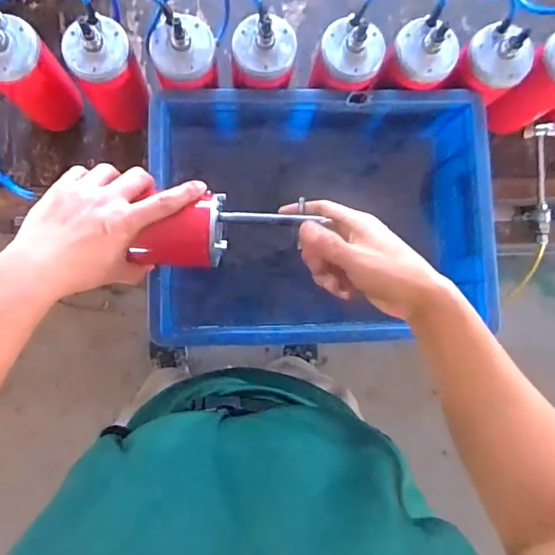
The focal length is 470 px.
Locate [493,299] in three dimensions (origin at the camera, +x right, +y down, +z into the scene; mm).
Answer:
(245, 25, 554)

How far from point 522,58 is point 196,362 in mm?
1119

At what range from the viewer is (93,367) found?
1399 mm

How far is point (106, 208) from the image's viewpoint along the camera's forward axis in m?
0.423

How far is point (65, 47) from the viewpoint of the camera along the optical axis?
0.500 m

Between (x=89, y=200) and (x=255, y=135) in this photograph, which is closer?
(x=89, y=200)

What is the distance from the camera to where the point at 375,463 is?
367 millimetres

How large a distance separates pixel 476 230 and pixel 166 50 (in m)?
0.411

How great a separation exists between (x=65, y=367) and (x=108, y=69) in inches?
43.23

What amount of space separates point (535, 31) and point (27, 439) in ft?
4.914

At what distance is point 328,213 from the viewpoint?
47.7cm

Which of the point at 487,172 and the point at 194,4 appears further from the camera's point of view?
the point at 194,4

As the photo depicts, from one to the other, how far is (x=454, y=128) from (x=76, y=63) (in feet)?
1.518

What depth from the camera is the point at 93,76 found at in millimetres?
506

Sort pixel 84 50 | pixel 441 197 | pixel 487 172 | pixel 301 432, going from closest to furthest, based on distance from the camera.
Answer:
1. pixel 301 432
2. pixel 84 50
3. pixel 487 172
4. pixel 441 197

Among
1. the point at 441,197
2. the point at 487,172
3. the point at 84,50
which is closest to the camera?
the point at 84,50

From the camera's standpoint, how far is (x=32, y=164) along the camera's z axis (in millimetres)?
645

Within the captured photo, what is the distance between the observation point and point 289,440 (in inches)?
15.89

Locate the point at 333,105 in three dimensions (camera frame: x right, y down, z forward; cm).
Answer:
(6.6, -20.6, 56.0)

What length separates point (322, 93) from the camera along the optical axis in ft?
1.835

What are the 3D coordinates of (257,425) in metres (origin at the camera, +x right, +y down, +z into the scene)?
(-0.019, 0.133, 0.435)

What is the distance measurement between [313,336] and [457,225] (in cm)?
23.8
